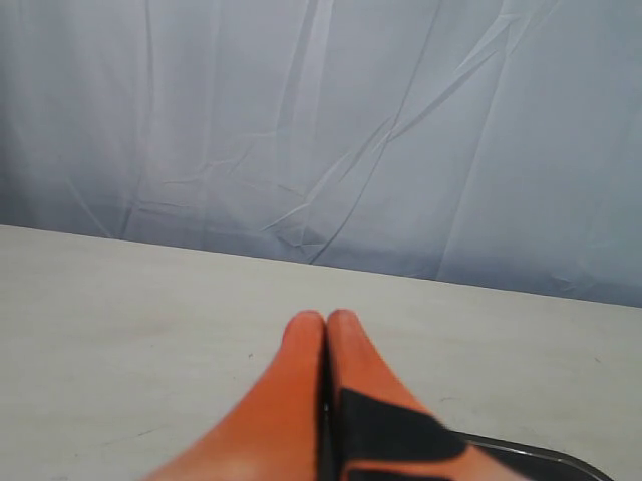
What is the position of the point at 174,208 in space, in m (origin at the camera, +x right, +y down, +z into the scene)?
(-0.208, -0.013, 0.707)

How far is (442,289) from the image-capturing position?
71.8 cm

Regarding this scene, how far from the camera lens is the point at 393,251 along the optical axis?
778 mm

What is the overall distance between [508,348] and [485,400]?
12.6 cm

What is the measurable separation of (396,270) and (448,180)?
6.43 inches

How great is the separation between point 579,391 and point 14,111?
751mm

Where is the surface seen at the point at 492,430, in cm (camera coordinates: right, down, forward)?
(15.7, 19.3, 45.3)

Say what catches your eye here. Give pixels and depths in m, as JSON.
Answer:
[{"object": "wrinkly grey-blue cloth", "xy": [302, 120], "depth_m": 0.681}, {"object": "pale table", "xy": [121, 332], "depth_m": 0.473}]

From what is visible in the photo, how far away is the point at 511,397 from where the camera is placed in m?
0.50

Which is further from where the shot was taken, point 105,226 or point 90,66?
point 105,226

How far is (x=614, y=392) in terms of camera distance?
555 millimetres

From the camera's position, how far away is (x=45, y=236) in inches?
24.37

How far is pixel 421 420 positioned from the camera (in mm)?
73

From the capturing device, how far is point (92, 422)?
369 millimetres

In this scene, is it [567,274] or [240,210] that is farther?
[567,274]

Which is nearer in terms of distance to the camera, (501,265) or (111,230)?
(111,230)

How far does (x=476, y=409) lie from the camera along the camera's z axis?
476 millimetres

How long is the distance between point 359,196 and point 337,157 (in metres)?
0.07
